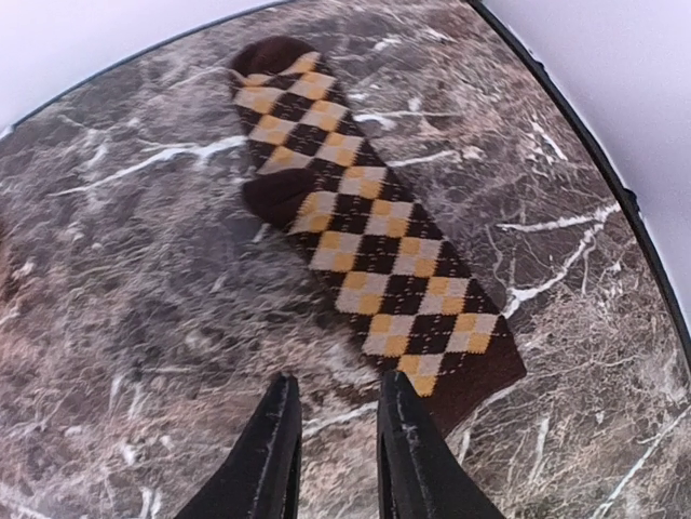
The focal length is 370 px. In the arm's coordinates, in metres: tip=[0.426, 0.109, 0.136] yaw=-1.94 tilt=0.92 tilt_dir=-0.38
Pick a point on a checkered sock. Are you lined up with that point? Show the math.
Checkered sock: pixel (425, 321)
Spot straight below the gripper: (337, 384)
Error right in the picture ≈ 0.050 m
Error up in the picture ≈ 0.034 m
Picture right, in the arm's axes = (cos(yaw), sin(yaw)) = (cos(-1.94), sin(-1.94)) = (-0.361, -0.933)
Picture up, in the arm's axes = (-sin(yaw), cos(yaw)) = (0.933, -0.361)
Move = error right × picture right + error up × picture up = 0.050 × (-0.361, -0.933) + 0.034 × (0.933, -0.361) = (0.014, -0.059) m
New position = tip + move = (0.426, 0.109) + (0.014, -0.059) = (0.440, 0.050) m
Length of the move = √(0.014² + (-0.059)²) = 0.061 m
Lined up (within 0.02 m)? 0.061 ≥ 0.02, so no
